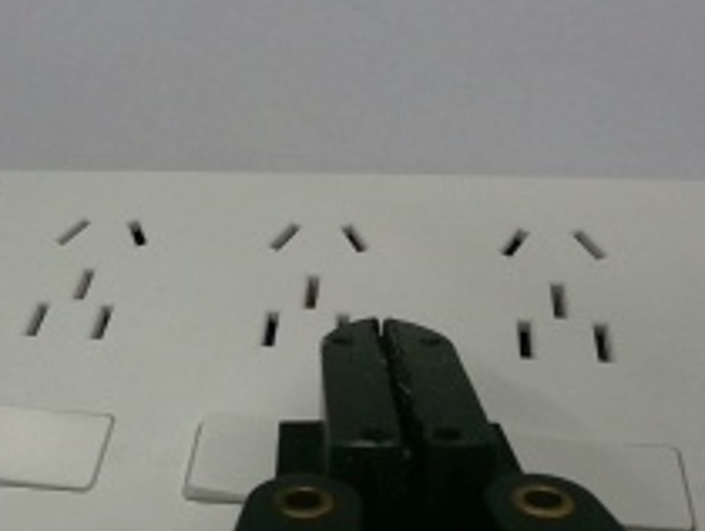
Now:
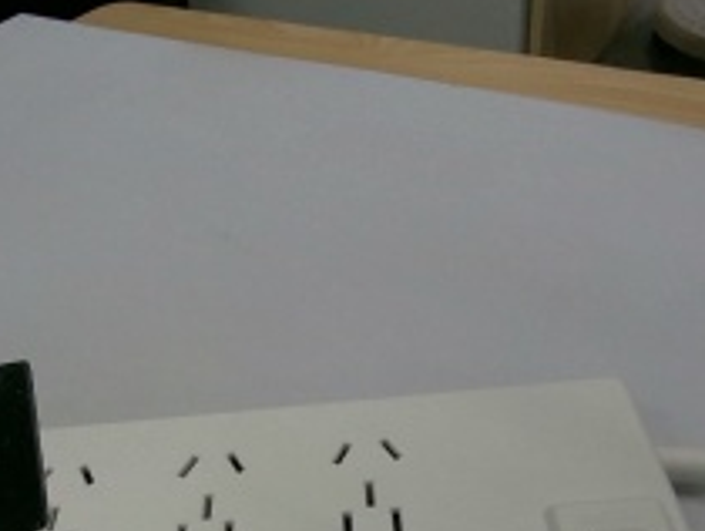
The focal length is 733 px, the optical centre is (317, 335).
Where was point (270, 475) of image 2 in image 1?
[406, 260]
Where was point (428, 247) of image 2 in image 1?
[609, 22]
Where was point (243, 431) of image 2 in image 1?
[367, 200]
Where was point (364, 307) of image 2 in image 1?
[521, 85]
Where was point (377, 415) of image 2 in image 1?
[569, 198]
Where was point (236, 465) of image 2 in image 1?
[355, 242]
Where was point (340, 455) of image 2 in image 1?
[513, 245]
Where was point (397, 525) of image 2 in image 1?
[603, 349]
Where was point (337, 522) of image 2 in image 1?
[509, 334]
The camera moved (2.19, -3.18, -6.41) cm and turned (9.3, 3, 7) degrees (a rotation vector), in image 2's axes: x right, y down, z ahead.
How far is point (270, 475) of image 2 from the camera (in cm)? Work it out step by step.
Match in image 1: (406, 260)
Lens distortion: small
With the camera's turn undone = (406, 260) rotated by (-9.3, -3, -7) degrees = (365, 371)
Shift in y = 371 − 475 = -104 px
Pixels from centre = 371 − 335 = 36 px
Depth = (focal length × move down − pixels from centre × move ahead) / shift = (733 × (-3.18) − 36 × (-6.41)) / (-104) = (-2330.94 − (-230.76)) / (-104) = -2100.18 / (-104) = 20.2 cm
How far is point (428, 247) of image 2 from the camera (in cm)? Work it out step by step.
Match in image 1: (609, 22)
Lens distortion: small
With the camera's turn undone = (609, 22) rotated by (-9.3, -3, -7) degrees = (520, 131)
Shift in y = 131 − 247 = -116 px
Pixels from centre = 131 − 335 = -204 px
Depth = (focal length × move down − pixels from centre × move ahead) / shift = (733 × (-3.18) − (-204) × (-6.41)) / (-116) = (-2330.94 − 1307.64) / (-116) = -3638.58 / (-116) = 31.4 cm
